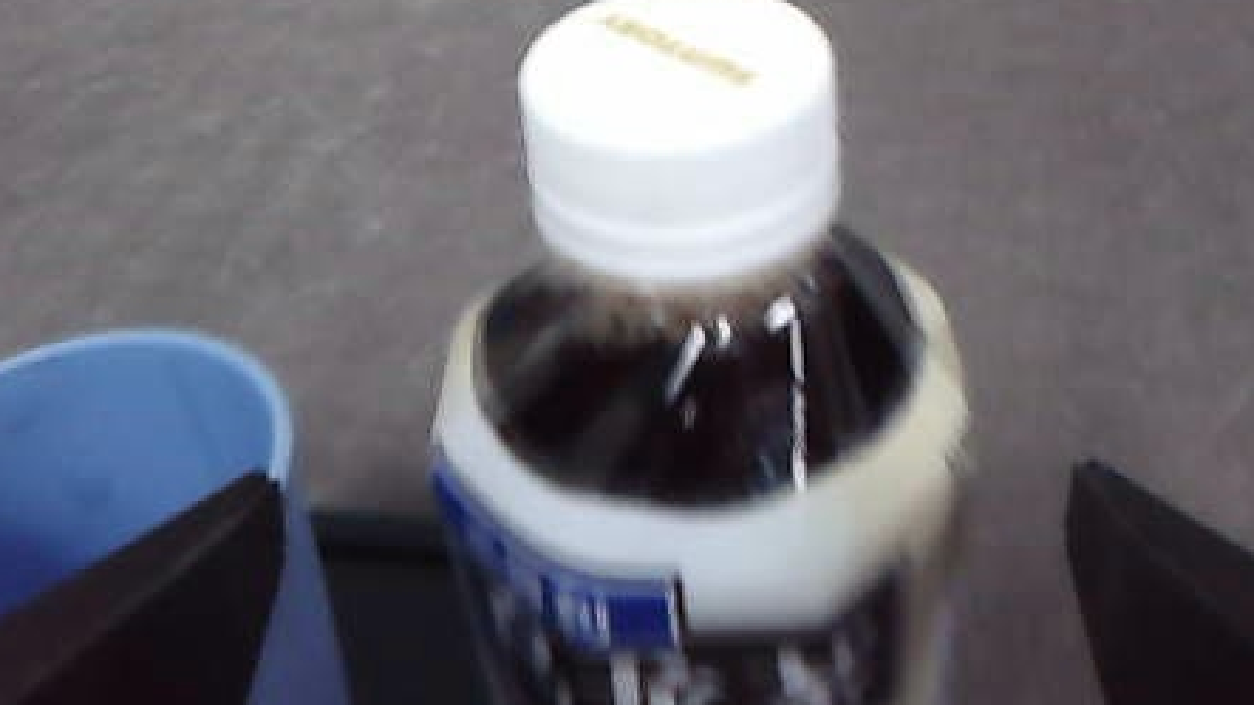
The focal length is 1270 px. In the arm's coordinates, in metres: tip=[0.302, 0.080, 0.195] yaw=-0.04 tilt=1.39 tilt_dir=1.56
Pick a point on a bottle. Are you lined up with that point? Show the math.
Bottle: pixel (697, 440)
Going straight down, the gripper lands at: (684, 513)
Error right in the image: about 0.002 m
Error up in the image: about 0.004 m
Image right, in the arm's axes = (cos(yaw), sin(yaw)) = (cos(-0.04), sin(-0.04)) = (0.999, -0.040)
Image up, in the arm's axes = (-sin(yaw), cos(yaw)) = (0.040, 0.999)
Move = error right * image right + error up * image up = 0.002 * (0.999, -0.040) + 0.004 * (0.040, 0.999) = (0.002, 0.004) m
New position = tip + move = (0.302, 0.080) + (0.002, 0.004) = (0.304, 0.084) m
Length of the move = sqrt(0.002^2 + 0.004^2) = 0.004 m
Lined up (within 0.02 m)? 0.004 < 0.02, so yes
